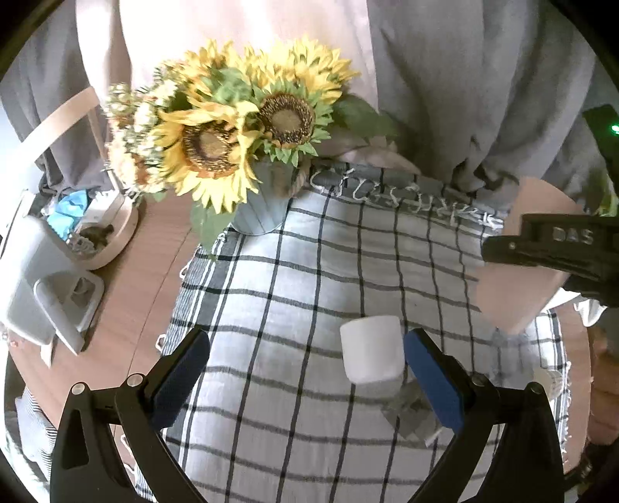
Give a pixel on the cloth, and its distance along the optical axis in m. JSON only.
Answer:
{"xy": [290, 294], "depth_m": 0.306}

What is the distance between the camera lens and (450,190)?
1.203ft

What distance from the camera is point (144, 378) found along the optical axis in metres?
0.064

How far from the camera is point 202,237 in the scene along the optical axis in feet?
0.727

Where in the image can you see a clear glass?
[410, 410]

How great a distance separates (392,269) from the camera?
0.328 m

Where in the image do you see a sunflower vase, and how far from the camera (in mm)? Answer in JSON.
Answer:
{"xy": [259, 217], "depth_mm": 316}

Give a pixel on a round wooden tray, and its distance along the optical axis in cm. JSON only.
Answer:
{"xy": [108, 228], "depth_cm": 32.3}

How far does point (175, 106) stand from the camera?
0.131 m

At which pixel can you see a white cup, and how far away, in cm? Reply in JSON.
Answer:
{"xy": [372, 348], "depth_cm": 21.2}

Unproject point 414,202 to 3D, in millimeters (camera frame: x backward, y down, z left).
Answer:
(-387, -108, -193)

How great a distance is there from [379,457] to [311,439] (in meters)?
0.083

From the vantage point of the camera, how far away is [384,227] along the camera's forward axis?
36.9 centimetres

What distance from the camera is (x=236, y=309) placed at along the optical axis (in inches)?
11.45

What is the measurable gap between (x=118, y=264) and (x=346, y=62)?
0.460m

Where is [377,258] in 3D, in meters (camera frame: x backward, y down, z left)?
(-0.338, -0.007, -0.103)

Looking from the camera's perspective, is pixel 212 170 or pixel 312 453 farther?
pixel 312 453

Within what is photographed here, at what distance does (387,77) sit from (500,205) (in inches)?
12.18

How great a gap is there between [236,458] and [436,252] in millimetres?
402

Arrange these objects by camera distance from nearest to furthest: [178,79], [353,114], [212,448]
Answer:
1. [178,79]
2. [212,448]
3. [353,114]

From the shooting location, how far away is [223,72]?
13.5 centimetres

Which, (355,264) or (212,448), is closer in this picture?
(212,448)

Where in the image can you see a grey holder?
(50,294)
